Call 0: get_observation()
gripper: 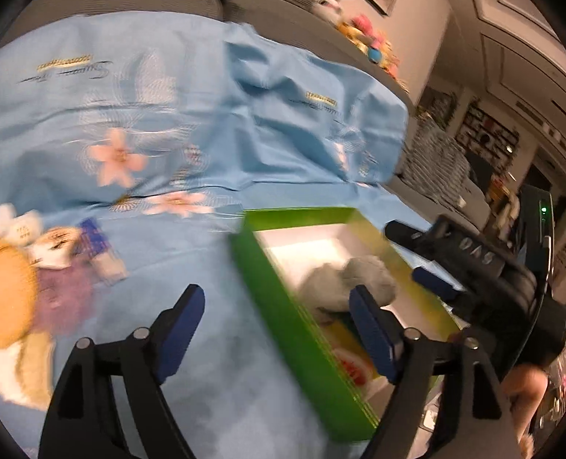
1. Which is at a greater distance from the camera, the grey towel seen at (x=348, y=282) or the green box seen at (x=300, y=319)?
The grey towel
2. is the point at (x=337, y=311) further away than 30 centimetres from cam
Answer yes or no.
No
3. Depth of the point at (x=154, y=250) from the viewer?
25.5 centimetres
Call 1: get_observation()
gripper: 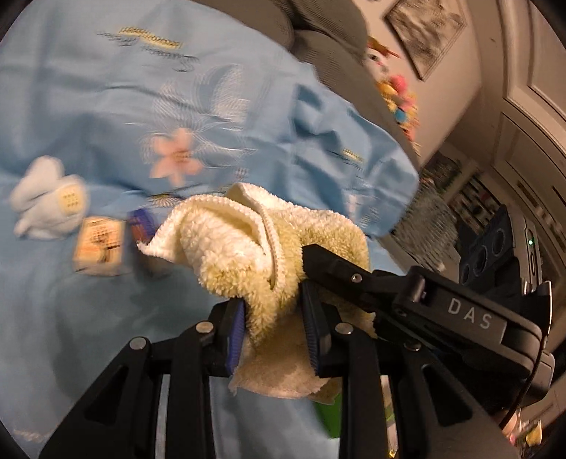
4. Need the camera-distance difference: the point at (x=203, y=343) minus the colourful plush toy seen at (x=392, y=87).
-86.0 centimetres
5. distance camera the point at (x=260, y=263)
10.8 centimetres
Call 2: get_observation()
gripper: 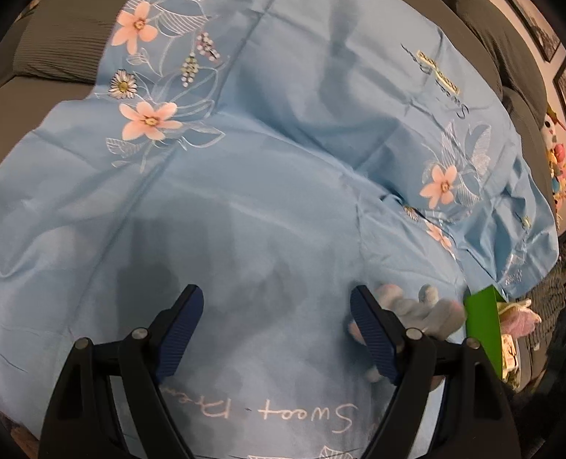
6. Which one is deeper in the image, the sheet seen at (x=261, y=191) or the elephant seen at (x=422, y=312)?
The sheet
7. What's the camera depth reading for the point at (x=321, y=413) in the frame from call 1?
20.7 centimetres
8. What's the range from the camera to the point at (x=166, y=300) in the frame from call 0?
21.3 centimetres
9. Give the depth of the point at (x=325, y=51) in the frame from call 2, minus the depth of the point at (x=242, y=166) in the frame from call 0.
-23.0 centimetres
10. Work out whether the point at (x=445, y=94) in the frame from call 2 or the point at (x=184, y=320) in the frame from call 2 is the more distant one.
The point at (x=445, y=94) in the frame from call 2
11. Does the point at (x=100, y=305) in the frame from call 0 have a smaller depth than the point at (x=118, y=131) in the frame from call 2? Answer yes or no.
Yes
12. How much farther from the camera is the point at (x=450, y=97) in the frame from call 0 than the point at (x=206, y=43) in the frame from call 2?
257.1 centimetres
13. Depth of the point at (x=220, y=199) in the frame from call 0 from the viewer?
39.7 centimetres
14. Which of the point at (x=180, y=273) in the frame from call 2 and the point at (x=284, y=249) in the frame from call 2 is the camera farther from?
The point at (x=284, y=249) in the frame from call 2
